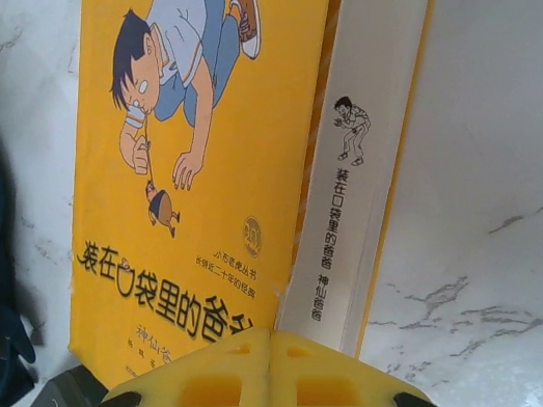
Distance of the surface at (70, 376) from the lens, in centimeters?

about 19.9 cm

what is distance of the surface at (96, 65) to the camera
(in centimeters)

about 16.4 cm

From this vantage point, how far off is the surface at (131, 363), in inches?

about 6.4 in

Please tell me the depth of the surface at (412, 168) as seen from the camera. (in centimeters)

about 11.5 cm

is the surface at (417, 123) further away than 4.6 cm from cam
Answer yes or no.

yes

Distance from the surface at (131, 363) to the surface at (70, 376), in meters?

about 0.060 m

